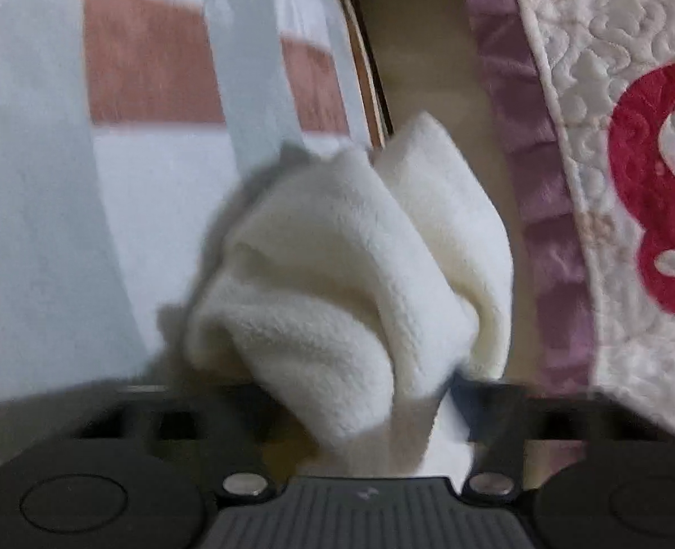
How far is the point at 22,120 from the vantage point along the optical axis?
9.8 cm

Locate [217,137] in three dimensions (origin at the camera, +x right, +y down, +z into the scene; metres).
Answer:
(-0.053, -0.060, 0.174)

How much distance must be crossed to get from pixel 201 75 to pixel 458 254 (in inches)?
5.36

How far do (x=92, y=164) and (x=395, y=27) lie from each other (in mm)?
328

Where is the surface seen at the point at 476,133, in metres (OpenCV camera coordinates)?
(0.118, -0.121, 0.333)

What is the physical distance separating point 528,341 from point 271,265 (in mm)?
273

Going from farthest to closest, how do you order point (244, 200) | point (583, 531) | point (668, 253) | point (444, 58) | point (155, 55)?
point (444, 58), point (668, 253), point (244, 200), point (155, 55), point (583, 531)

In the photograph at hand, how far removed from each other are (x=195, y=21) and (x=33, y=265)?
0.456 ft

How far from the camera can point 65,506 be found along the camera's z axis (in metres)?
0.05

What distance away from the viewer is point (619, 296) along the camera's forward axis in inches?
10.69

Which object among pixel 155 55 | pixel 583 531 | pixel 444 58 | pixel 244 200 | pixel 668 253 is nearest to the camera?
pixel 583 531

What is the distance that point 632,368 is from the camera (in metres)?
0.27

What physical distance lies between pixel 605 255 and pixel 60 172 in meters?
0.34

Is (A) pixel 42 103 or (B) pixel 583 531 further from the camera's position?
(A) pixel 42 103

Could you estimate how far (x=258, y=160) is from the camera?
0.20m

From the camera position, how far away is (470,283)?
0.14 metres

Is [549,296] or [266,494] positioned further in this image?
[549,296]

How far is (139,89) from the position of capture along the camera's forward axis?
140 millimetres

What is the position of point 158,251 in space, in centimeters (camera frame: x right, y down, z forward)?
(-6.4, -0.8, 14.1)

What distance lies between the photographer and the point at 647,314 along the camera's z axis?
0.859ft

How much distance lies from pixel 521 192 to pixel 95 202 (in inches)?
11.84

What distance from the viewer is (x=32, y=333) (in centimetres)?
9.6

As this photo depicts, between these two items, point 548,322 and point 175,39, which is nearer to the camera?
point 175,39
